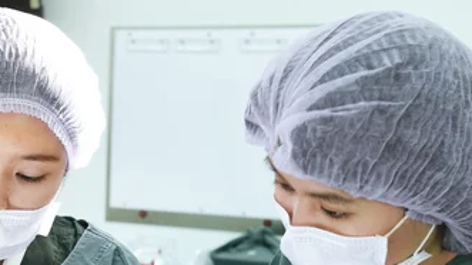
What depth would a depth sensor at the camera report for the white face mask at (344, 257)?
~119.6 centimetres
